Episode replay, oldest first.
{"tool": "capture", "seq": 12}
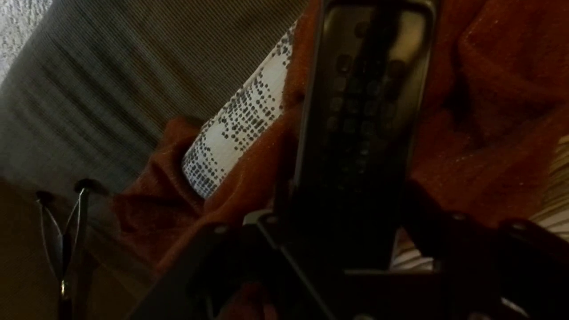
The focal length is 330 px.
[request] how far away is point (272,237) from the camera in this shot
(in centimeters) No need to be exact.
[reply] 11
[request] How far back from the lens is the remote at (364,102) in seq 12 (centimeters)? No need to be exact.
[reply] 14
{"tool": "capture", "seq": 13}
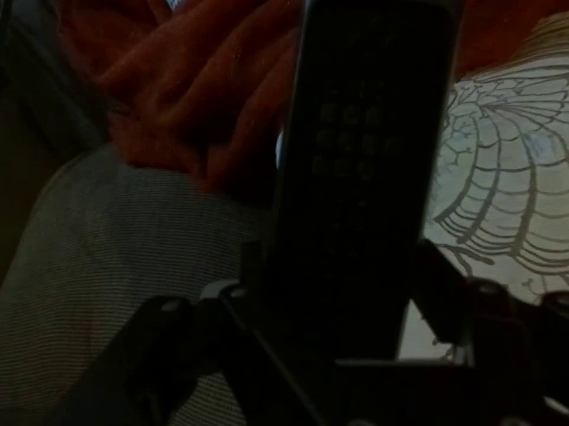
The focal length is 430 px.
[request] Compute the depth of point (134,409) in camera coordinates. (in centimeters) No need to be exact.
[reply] 8
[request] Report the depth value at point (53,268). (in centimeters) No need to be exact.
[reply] 61
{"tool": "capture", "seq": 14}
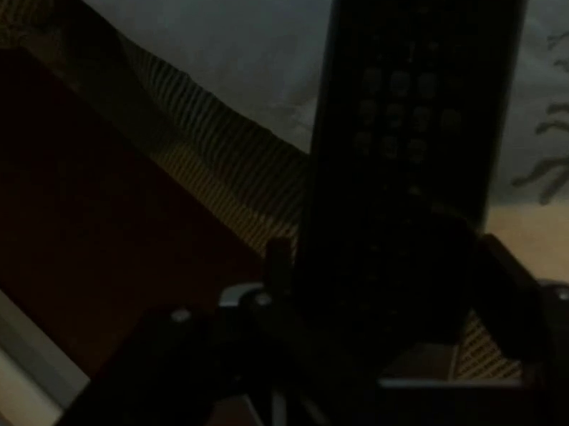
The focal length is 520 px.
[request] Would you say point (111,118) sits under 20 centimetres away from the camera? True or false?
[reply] False
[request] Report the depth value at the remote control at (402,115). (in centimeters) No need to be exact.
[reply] 15
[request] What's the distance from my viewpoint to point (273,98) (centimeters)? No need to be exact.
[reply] 22
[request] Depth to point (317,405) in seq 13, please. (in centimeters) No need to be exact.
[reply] 7
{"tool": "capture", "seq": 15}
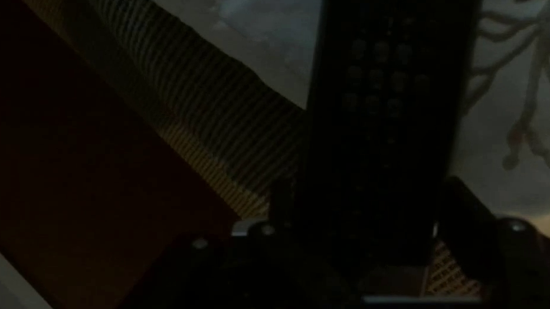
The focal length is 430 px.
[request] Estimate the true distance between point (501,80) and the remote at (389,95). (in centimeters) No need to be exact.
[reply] 5
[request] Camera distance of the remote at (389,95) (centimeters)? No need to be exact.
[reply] 15
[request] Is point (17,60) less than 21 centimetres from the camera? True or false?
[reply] False
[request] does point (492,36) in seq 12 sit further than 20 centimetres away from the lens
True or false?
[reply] True
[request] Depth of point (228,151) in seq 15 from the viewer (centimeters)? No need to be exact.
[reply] 26
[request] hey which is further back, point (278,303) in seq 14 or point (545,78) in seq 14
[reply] point (545,78) in seq 14
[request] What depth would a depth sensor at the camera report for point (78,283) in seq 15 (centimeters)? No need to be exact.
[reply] 43
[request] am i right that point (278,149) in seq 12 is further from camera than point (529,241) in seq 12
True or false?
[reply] True
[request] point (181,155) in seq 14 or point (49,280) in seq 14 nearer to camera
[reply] point (181,155) in seq 14
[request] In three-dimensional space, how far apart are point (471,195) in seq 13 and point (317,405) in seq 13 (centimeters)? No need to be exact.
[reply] 27
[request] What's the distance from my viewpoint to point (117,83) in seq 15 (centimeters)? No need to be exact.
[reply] 37
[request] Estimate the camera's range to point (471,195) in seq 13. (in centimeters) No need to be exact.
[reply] 31
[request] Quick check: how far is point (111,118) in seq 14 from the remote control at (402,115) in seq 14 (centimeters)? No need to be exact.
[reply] 34
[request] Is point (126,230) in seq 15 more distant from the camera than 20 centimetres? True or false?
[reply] True
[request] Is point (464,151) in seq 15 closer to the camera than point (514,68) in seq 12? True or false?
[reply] True
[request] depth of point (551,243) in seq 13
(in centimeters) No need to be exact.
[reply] 28
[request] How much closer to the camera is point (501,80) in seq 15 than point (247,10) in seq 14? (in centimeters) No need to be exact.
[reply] 4
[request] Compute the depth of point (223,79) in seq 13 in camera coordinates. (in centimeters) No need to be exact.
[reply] 47
